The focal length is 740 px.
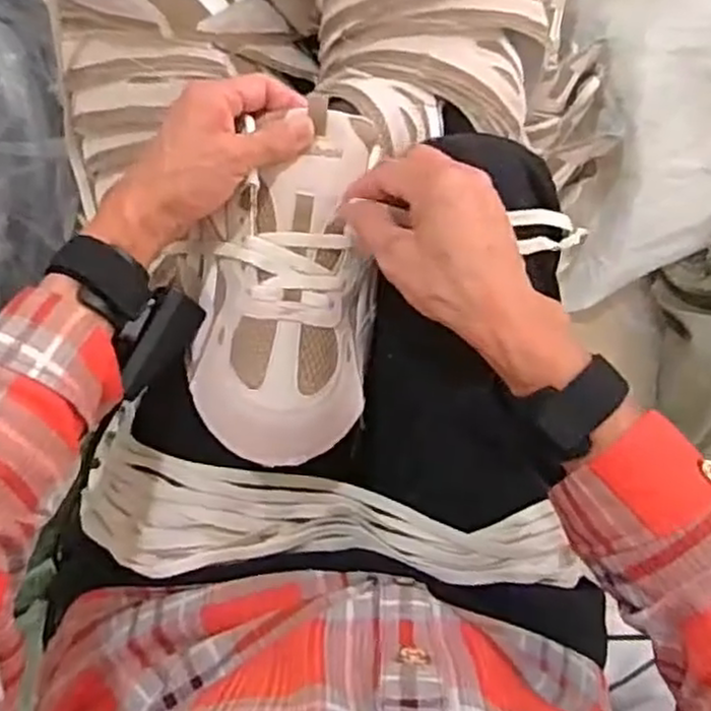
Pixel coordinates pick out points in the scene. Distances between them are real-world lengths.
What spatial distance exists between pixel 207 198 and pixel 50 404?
136 mm

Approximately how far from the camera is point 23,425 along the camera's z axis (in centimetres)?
34.0

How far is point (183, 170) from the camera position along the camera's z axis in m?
0.389

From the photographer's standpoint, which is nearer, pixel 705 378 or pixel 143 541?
pixel 143 541

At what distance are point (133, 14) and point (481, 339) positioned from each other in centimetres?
31.9

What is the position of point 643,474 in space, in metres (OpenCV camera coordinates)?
(0.129, 0.054, 0.332)

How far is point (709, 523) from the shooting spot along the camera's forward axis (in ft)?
1.055

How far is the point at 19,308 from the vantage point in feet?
1.166

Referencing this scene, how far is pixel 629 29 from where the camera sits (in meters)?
0.759

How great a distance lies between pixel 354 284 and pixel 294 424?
0.321 feet

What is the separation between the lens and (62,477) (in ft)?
1.180

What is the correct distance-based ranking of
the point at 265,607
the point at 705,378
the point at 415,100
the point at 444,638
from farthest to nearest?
the point at 705,378, the point at 415,100, the point at 265,607, the point at 444,638

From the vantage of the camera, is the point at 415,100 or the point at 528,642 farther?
the point at 415,100

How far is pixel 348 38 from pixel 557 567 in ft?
1.238

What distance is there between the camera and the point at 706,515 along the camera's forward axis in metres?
0.324

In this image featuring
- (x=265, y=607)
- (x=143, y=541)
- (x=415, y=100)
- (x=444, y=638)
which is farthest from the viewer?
(x=415, y=100)

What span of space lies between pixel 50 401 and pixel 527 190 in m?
0.287

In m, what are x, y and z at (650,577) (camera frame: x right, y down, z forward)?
(0.132, 0.099, 0.331)

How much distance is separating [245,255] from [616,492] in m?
0.235

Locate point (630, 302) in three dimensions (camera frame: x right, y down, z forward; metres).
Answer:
(0.310, -0.060, 0.834)

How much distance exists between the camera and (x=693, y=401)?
771 millimetres

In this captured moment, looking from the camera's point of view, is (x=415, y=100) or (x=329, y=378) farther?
(x=415, y=100)

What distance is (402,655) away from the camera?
0.296 m
